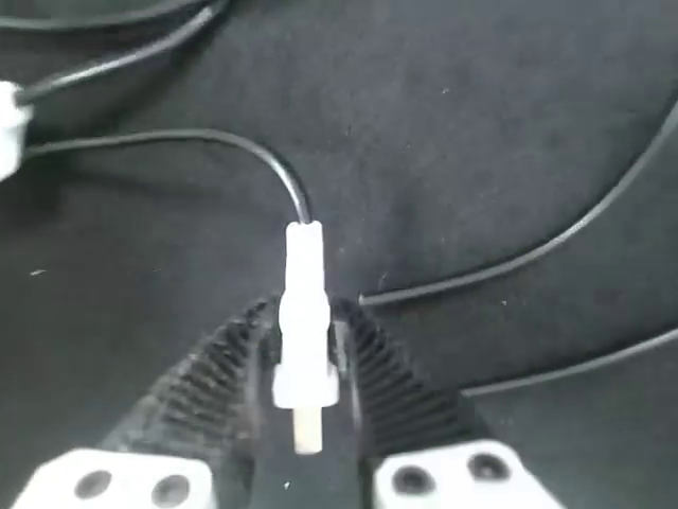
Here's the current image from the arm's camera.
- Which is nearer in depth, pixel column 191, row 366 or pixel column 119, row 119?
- Going with pixel column 191, row 366.
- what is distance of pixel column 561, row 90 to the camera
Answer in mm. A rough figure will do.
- Close to 141 mm.
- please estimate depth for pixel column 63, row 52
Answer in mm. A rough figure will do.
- About 140 mm.
